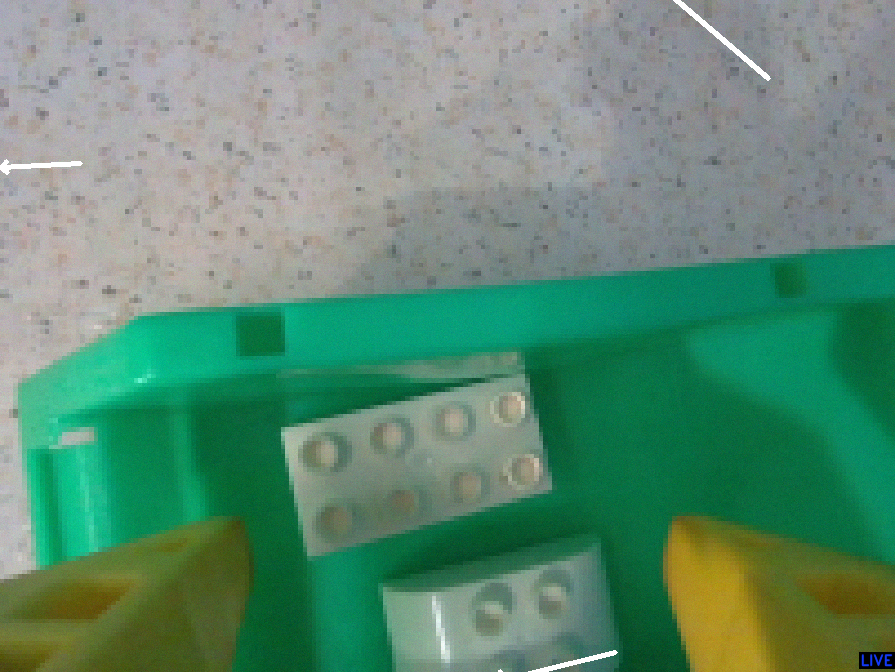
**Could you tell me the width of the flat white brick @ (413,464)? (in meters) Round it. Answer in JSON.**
{"result_m": 0.03}

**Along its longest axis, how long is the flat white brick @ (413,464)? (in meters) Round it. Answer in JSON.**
{"result_m": 0.06}

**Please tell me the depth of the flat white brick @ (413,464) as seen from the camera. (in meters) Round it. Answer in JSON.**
{"result_m": 0.13}

